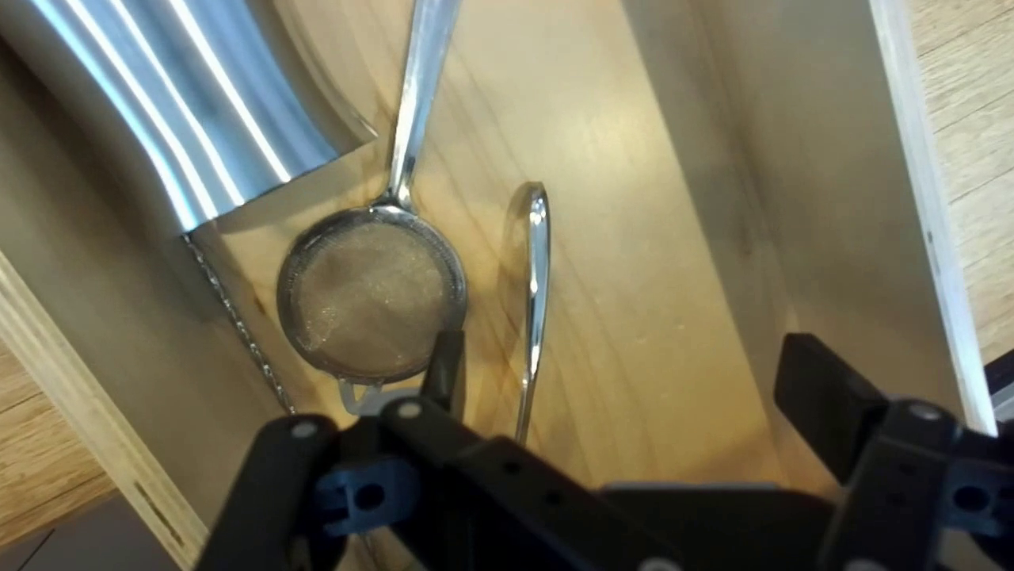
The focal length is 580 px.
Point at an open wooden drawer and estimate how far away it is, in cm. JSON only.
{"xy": [920, 199], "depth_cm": 19.7}
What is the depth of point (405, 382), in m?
0.257
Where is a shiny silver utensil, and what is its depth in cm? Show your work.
Pixel: (537, 294)
Edge pixels: (530, 418), (538, 183)
Size in pixels = sqrt((538 - 530)**2 + (418 - 183)**2) = 235 px
Real size ~ 11.0 cm
Depth = focal length * real size / size in pixels = 580 * 11.0 / 235 = 27.1 cm
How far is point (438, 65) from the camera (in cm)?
22.9
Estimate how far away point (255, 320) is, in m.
0.235
